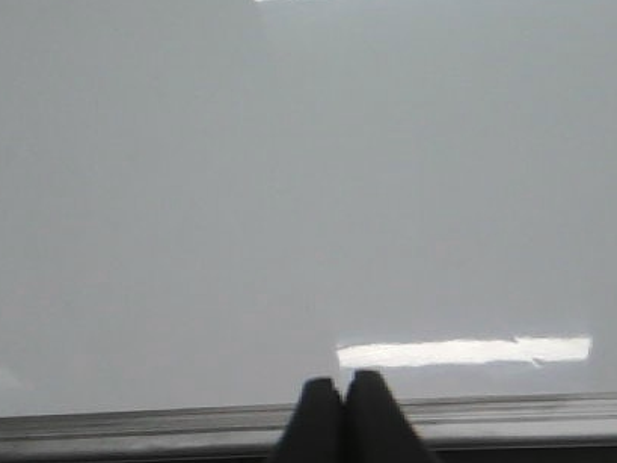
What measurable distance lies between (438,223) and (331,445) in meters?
0.248

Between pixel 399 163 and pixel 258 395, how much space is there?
123mm

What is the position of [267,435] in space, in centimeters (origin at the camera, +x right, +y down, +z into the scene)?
(-1.8, 8.9, 32.4)

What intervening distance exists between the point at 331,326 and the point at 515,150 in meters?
0.115

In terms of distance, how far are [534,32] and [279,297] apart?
168mm

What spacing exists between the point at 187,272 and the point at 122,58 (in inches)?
4.38

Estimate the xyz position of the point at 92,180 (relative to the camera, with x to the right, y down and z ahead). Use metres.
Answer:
(-0.103, -0.025, 0.362)

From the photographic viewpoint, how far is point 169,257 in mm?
350

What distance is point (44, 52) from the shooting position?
14.76 inches

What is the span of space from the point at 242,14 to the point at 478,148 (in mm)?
131

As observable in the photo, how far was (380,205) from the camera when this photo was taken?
336mm

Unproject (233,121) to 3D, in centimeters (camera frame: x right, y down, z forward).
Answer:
(-3.6, -5.2, 35.3)

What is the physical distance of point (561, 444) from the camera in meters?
0.307

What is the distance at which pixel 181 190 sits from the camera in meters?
0.353

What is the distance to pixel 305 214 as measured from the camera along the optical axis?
34.1 cm

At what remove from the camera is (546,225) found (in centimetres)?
32.2

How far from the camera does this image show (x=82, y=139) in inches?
14.40

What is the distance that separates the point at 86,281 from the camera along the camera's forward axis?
0.355 meters
